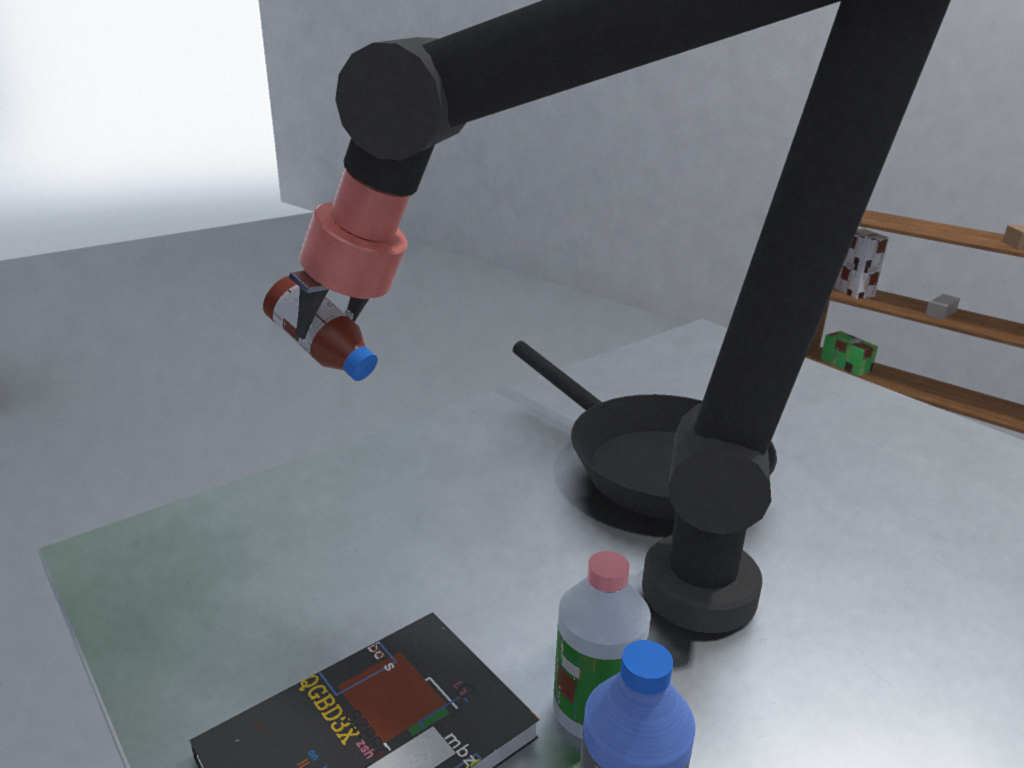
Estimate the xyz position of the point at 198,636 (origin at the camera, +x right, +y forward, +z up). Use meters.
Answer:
(-0.279, 0.690, -0.224)

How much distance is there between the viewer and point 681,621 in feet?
2.311

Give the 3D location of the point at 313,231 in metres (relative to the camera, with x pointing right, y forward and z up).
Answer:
(-0.167, 0.652, 0.128)

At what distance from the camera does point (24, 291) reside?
3783mm

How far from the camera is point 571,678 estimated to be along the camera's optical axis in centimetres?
58.3

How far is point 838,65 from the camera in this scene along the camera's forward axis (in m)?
0.510

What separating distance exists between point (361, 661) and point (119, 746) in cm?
18.7

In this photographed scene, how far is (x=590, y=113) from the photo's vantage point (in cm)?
355.9

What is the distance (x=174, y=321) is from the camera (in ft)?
11.425

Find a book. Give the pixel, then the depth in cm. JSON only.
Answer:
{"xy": [381, 712], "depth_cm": 59.6}

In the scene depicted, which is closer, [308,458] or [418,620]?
[418,620]

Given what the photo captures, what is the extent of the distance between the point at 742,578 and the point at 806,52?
2.704 metres

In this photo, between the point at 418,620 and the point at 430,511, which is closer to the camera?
the point at 418,620

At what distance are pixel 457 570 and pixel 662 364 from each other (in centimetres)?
57.3

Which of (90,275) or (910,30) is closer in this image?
(910,30)

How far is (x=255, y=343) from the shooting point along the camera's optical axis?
10.776ft

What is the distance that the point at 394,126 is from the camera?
582mm

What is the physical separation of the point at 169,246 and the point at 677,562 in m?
4.430
